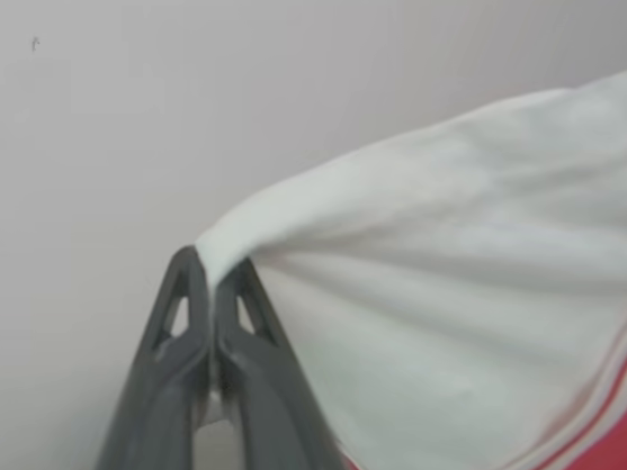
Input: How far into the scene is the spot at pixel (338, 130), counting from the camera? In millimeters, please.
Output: 437 mm
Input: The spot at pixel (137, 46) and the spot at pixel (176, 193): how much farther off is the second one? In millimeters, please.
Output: 87 mm
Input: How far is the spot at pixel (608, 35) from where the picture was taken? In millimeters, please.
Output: 450 mm
